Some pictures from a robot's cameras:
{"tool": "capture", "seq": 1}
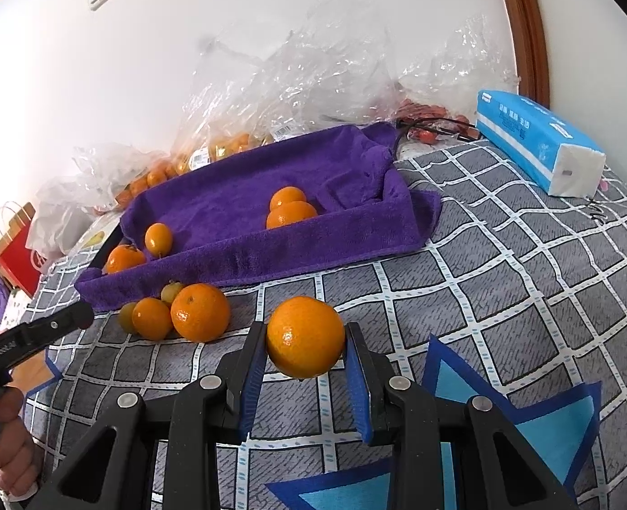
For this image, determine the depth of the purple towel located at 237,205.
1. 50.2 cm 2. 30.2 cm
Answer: 2
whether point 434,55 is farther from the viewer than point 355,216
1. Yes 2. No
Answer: 1
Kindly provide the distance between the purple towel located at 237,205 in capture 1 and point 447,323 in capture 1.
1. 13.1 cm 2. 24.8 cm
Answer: 2
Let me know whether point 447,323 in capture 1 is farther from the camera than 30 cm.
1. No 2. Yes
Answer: 1
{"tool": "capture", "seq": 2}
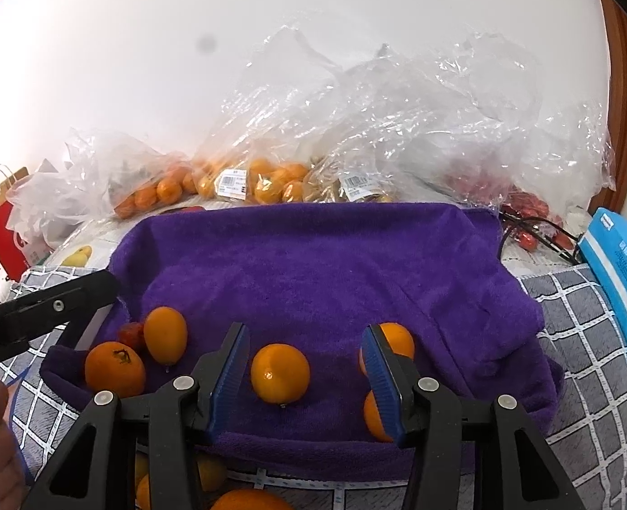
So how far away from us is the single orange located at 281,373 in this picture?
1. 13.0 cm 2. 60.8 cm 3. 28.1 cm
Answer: 1
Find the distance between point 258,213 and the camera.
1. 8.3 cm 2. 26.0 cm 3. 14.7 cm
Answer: 2
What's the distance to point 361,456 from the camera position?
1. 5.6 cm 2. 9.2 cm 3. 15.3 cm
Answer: 2
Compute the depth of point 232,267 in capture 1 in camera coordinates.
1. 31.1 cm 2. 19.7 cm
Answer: 2
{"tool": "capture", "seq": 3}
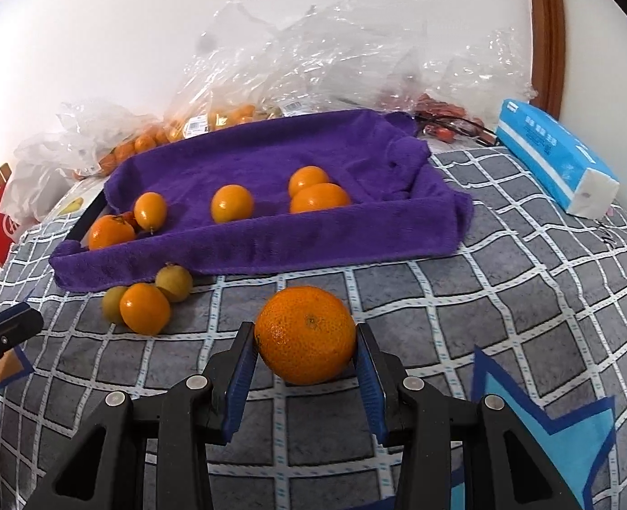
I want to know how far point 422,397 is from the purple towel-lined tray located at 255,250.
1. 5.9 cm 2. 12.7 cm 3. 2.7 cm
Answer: 2
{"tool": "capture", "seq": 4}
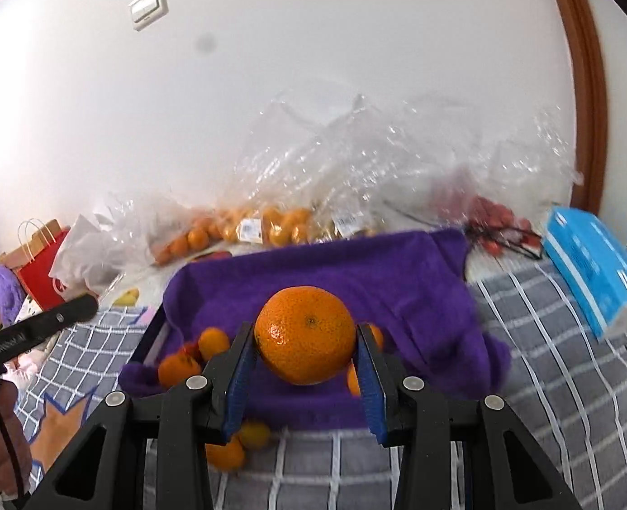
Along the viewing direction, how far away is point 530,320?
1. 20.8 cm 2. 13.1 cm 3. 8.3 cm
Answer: 1
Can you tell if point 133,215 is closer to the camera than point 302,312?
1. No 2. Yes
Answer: 1
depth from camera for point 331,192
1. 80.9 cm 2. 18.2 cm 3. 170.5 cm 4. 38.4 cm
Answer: 4
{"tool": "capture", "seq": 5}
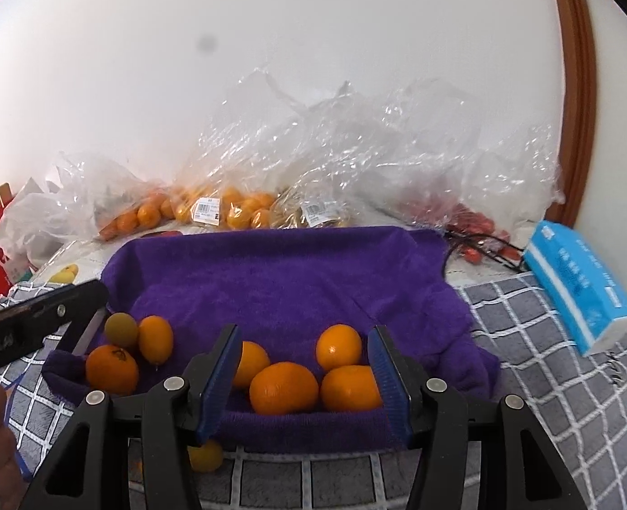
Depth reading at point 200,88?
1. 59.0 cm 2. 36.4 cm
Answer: 2
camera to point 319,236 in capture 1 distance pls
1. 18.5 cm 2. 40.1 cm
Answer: 1
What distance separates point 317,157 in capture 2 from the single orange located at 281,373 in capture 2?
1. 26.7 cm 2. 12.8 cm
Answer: 1
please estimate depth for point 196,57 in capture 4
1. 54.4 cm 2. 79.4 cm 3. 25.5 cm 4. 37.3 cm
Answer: 4
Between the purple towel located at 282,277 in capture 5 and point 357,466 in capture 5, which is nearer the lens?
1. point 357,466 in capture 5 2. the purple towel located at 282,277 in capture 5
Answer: 1
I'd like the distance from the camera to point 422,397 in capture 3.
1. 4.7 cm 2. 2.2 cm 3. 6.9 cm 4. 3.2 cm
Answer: 3
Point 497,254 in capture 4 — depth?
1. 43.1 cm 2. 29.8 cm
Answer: 2
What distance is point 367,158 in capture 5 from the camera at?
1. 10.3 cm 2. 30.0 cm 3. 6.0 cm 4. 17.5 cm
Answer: 2
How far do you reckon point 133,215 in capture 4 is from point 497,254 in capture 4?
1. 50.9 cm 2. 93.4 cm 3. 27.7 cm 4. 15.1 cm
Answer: 1
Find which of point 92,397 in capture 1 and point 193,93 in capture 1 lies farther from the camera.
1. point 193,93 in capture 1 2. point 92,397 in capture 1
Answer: 1
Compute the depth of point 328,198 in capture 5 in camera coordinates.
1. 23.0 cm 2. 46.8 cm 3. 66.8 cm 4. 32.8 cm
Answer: 4
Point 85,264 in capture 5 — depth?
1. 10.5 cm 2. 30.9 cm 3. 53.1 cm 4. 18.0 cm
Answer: 2
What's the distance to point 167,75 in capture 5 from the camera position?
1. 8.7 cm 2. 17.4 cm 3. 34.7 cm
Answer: 3
